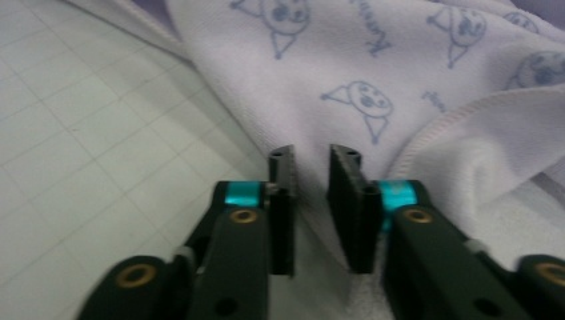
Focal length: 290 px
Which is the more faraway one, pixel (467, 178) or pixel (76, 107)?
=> Pixel (76, 107) is further away.
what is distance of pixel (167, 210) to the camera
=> Pixel (167, 210) sits about 10.4 centimeters away.
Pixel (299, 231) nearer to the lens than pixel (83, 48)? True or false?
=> True
